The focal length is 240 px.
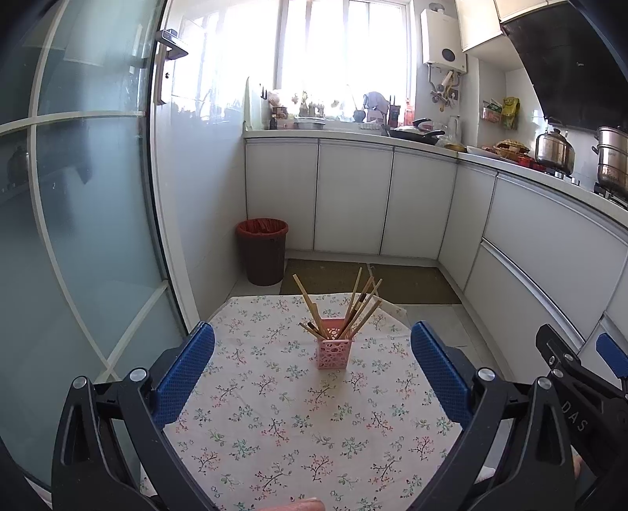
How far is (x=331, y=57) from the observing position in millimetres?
1415

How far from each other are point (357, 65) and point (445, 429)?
7.019 feet

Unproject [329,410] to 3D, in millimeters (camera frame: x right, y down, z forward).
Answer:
(31, 307, 415)

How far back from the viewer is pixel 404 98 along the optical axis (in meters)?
1.505

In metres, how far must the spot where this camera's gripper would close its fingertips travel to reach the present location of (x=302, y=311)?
0.566

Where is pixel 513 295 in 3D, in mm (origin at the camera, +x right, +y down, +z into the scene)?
(768, 148, 688)

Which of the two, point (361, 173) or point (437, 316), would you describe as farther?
point (361, 173)

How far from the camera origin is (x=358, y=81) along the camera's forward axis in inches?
58.85

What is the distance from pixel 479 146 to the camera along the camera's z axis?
1256 mm

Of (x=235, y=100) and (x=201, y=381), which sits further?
(x=235, y=100)

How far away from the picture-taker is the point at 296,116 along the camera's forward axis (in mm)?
1476

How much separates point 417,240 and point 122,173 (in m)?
1.438

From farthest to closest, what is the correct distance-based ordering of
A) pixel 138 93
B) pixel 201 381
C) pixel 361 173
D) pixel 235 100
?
pixel 361 173, pixel 235 100, pixel 201 381, pixel 138 93

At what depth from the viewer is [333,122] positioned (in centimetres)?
157.0

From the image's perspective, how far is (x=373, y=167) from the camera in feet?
3.925

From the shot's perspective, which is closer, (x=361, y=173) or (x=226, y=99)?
(x=226, y=99)

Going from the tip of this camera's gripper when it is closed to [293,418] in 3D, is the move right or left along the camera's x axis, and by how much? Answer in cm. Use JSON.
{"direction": "left", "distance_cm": 4.1}

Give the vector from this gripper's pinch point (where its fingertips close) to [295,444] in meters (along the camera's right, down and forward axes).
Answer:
(-0.034, 0.306, 0.213)

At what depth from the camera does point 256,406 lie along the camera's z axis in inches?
16.28

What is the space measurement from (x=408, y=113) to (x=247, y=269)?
1594mm

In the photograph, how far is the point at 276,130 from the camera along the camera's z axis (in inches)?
43.94

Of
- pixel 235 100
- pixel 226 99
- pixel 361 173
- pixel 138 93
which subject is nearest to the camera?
pixel 138 93

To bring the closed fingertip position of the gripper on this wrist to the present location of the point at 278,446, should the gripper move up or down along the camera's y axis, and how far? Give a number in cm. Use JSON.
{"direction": "down", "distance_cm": 30.7}

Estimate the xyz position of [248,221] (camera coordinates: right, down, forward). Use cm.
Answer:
(-35.6, -19.4, 126.4)

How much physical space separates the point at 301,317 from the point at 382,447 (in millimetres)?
410

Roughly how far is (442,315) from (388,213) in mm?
630

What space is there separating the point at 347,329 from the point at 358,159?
38.06 inches
